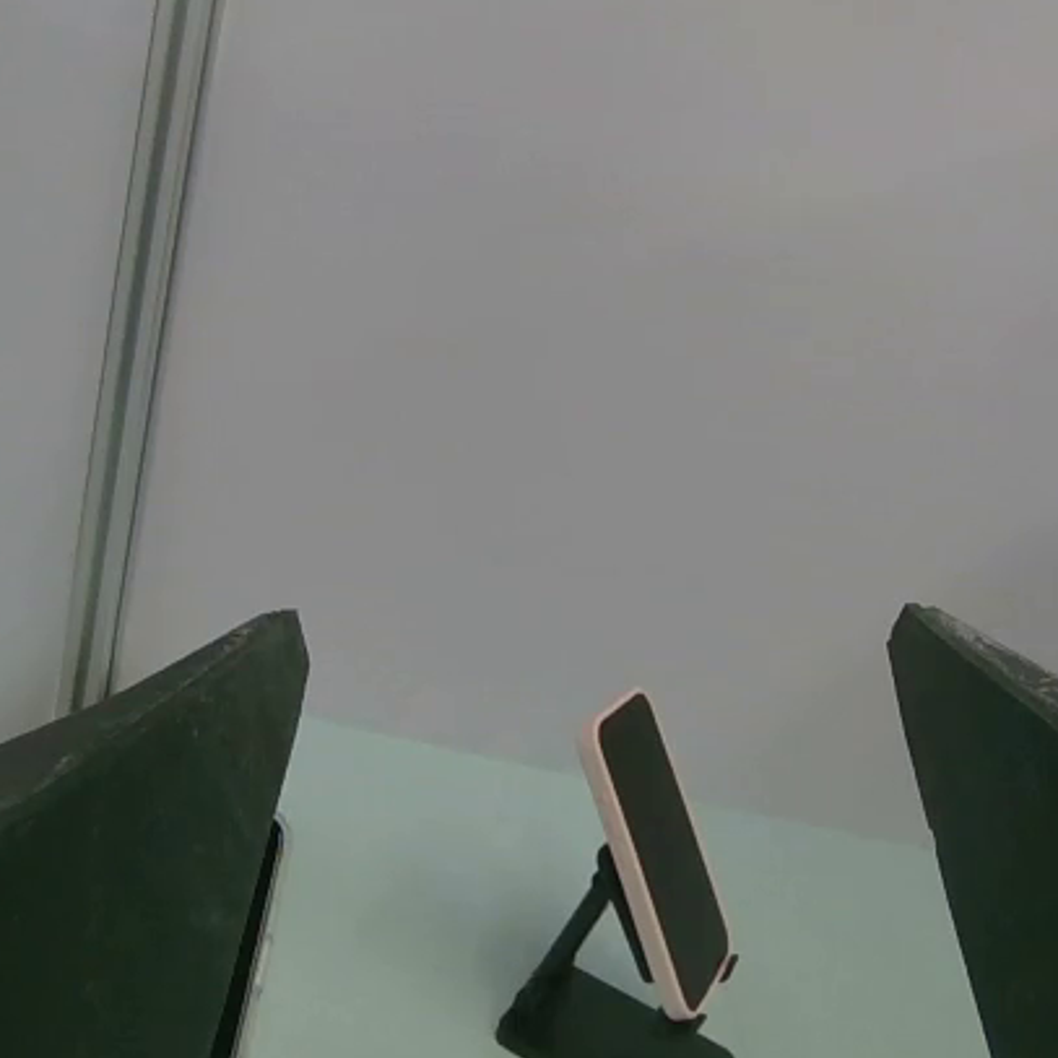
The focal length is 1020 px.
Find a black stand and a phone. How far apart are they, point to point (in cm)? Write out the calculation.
Black stand: pixel (606, 1043), depth ≈ 52.2 cm
Phone: pixel (658, 853), depth ≈ 49.7 cm
Offset across the image ≈ 11.1 cm
Depth offset = 52.2 - 49.7 = 2.5 cm
Distance = √(offset across the image² + depth offset²) = √(11.1² + 2.5²) = 11.4 cm
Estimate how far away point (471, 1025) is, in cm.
52.1
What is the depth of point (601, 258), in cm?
70.1
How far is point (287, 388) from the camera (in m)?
0.72
